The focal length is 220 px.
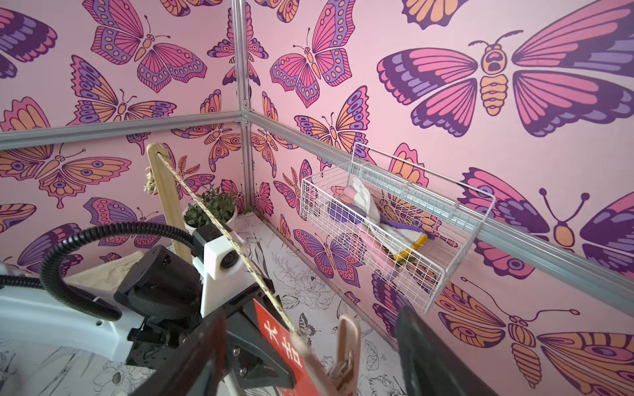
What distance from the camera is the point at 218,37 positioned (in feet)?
2.286

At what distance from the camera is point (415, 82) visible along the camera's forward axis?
40.5 cm

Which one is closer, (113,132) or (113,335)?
(113,335)

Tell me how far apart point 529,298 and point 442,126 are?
0.991 ft

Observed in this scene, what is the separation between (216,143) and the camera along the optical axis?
2.715ft

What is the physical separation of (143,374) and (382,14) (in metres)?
0.847

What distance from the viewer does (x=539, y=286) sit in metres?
0.355

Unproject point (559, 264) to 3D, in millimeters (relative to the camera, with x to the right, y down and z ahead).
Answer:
(337, 90, 303)

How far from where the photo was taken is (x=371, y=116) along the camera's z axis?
1.597 feet

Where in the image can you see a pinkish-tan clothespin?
[346,337]

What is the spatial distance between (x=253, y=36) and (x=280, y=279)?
0.722 metres

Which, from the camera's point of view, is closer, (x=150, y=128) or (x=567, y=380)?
(x=567, y=380)

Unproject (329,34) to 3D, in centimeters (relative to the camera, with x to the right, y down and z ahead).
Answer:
(4.0, -33.9, 50.6)

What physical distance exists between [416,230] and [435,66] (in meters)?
0.259

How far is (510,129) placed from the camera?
12.95 inches

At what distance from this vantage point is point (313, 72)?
56.7cm

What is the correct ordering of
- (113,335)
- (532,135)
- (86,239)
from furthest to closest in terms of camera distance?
(532,135) → (113,335) → (86,239)

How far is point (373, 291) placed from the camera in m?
0.623
